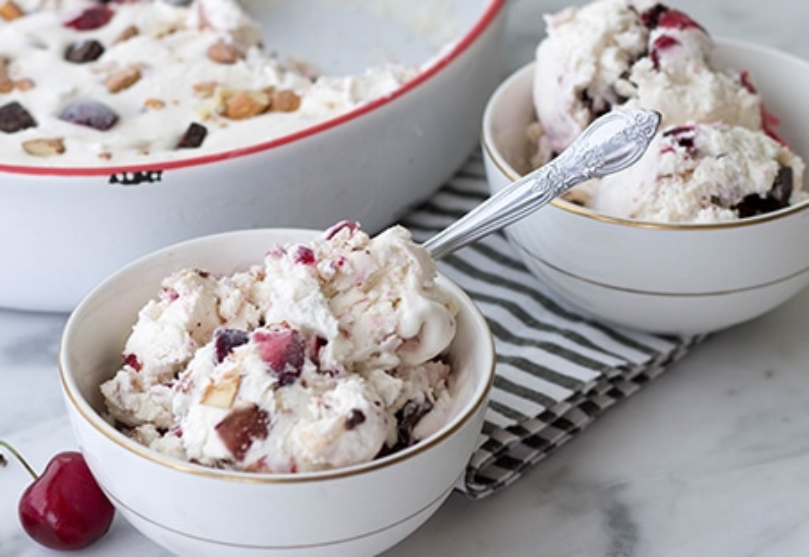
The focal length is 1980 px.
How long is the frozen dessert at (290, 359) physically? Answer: 93 mm, roughly.
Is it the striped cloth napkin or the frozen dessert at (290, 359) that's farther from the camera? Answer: the striped cloth napkin
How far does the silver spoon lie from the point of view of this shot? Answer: Somewhere near 560 mm.
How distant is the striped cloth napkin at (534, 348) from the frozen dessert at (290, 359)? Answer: Estimated: 121 mm.
